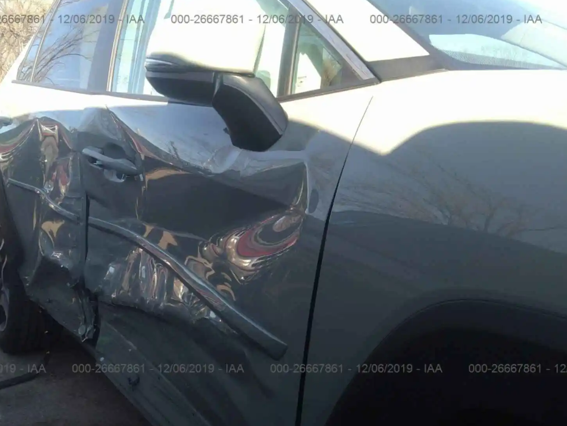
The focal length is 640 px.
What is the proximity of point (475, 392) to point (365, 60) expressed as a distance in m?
0.79

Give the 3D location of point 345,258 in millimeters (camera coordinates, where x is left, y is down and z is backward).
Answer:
(-125, 91, -1290)

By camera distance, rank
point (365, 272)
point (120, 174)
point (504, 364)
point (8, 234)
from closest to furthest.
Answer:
point (504, 364) < point (365, 272) < point (120, 174) < point (8, 234)

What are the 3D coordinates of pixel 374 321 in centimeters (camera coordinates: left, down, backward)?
(-17, 21, -124)

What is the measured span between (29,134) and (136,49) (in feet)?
2.91

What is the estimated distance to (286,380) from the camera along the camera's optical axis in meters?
1.44

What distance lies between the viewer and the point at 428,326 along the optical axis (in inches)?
44.7

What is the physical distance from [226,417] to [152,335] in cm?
45

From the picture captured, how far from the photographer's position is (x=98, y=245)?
232 cm

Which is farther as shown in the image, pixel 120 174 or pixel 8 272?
pixel 8 272

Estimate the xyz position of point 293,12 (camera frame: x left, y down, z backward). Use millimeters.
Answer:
(-26, -534, -1732)

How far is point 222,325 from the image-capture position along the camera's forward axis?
5.47 ft

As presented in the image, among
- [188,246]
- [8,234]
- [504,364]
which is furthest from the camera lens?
[8,234]

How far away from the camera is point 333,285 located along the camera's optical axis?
1.31 meters

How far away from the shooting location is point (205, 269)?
1.73 m

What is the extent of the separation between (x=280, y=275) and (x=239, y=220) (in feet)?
0.77

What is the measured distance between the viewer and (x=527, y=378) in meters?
1.02

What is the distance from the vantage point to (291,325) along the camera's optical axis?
1419 mm

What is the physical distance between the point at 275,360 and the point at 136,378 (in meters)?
0.81

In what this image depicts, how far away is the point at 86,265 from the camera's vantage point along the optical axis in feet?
7.89

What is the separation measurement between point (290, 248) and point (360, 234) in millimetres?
209

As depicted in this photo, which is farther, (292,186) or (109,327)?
(109,327)

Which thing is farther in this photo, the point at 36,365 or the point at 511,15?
the point at 36,365
